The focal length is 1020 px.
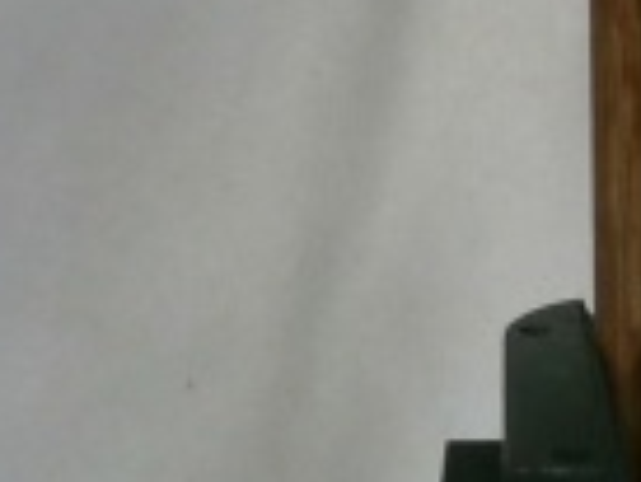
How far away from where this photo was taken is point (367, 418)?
0.509ft

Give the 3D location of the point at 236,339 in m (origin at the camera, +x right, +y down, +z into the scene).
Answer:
(-0.012, 0.015, 0.161)

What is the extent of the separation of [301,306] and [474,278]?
27 mm

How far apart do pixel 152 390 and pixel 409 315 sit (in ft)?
0.132

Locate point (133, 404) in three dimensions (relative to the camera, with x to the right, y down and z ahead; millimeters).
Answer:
(-27, 25, 160)

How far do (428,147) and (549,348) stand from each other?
7.5cm

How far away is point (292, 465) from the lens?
155 mm

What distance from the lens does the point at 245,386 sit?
15.9 cm

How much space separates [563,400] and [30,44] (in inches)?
4.77

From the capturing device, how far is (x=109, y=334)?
0.536ft

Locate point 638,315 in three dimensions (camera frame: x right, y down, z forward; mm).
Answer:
(30, 7, 92)

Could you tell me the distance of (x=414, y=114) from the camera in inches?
6.53

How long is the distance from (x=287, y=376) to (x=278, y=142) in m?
0.037

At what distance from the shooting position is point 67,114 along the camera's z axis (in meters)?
0.173

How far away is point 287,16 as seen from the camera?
6.80 inches

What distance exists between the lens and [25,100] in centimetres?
17.4

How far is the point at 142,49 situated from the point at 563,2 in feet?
0.225

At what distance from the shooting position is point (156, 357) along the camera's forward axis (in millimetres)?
162
